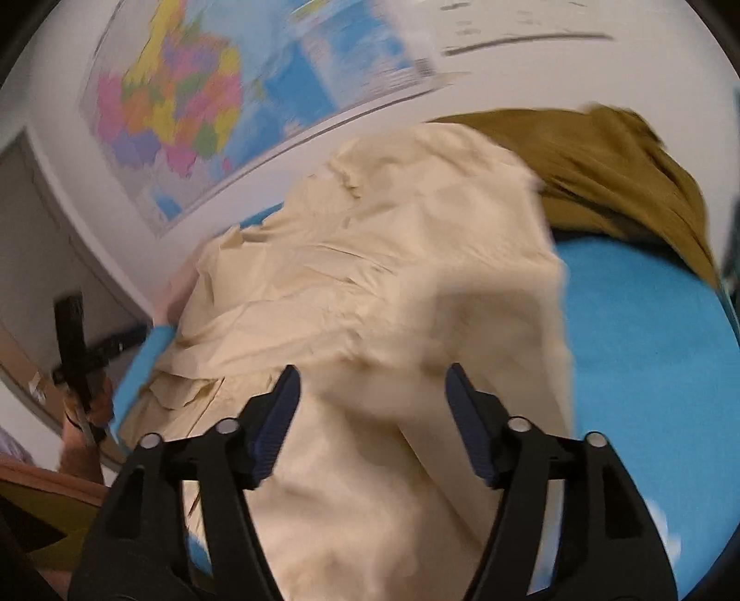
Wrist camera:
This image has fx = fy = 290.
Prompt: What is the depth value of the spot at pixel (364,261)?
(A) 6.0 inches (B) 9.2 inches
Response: B

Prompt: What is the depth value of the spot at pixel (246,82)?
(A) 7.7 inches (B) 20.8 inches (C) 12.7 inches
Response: C

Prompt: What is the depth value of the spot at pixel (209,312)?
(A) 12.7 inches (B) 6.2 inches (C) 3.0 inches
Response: A

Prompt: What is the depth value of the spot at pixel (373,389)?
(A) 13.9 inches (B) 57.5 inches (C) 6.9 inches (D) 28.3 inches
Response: C

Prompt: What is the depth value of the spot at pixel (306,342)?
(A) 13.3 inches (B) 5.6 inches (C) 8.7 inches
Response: C

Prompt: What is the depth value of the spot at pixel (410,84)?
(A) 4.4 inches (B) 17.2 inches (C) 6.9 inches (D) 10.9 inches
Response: D

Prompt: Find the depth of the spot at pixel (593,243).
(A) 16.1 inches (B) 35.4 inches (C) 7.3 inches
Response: C

